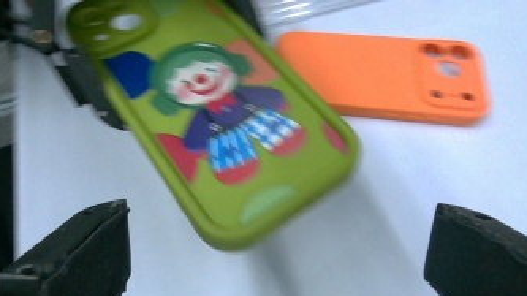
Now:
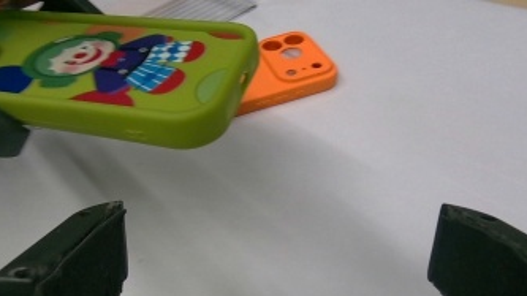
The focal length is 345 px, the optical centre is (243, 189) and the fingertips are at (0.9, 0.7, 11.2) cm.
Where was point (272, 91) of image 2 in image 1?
[407, 108]
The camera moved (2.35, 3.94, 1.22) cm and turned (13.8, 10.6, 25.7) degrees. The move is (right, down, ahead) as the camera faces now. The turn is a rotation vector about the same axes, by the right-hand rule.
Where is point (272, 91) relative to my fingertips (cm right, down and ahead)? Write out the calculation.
In image 1: (407, 108)
Lens distortion: small
Without the rotation = (407, 108) rotated by (-13.8, -10.6, -25.7) degrees = (303, 149)
Parallax in y = 149 − 91 = 58 px
Pixels from centre = 149 − 189 = -40 px
Depth = (focal length × move down − pixels from centre × move ahead) / parallax = (345 × 3.94 − (-40) × 1.22) / 58 = (1359.3 − (-48.8)) / 58 = 1408.1 / 58 = 24.3 cm
Right of the camera = (x − centre x) × depth / focal length = (272 − 243) × 24.3 / 345 = 2.0 cm
Down from the camera = (y − centre y) × depth / focal length = (91 − 189) × 24.3 / 345 = -6.9 cm
Offset = (right, down, depth) − fingertips = (2.0, -6.9, 24.3) − (0.9, 0.7, 11.2) = (1.1, -7.6, 13.1) cm
Between the fingers? no
